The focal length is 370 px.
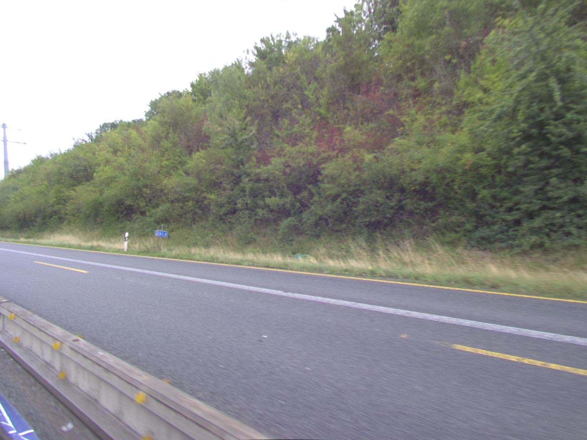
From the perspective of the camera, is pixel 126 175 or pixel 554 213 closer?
pixel 554 213

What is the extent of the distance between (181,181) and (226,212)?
14.1ft

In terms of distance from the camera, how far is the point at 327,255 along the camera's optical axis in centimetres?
1279

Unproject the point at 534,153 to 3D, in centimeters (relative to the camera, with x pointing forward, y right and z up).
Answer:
(1019, 662, 177)

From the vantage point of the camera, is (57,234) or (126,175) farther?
(57,234)

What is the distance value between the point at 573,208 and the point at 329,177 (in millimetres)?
7788

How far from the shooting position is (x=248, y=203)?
1739 cm

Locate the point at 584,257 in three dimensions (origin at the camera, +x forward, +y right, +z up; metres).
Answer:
(9.05, 7.08, -0.89)

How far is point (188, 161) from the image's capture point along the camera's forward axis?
80.2 ft

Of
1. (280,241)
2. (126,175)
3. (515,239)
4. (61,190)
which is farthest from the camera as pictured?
(61,190)

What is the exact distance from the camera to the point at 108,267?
13.2 m

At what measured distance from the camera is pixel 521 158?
10.6m

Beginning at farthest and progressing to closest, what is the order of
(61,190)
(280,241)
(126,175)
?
(61,190)
(126,175)
(280,241)

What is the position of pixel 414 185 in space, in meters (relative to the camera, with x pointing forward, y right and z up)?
(12.53, 4.11, 1.15)

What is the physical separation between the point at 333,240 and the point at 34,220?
38556 millimetres

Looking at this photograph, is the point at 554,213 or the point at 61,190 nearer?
the point at 554,213

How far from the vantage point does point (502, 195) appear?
35.5 ft

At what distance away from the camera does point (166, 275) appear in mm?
10590

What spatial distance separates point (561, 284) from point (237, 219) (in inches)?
537

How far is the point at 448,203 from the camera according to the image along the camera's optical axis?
12102 millimetres

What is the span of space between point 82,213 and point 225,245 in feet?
65.4

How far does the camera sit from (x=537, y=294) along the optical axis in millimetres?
7277

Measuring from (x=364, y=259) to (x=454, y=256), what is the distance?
2712 millimetres
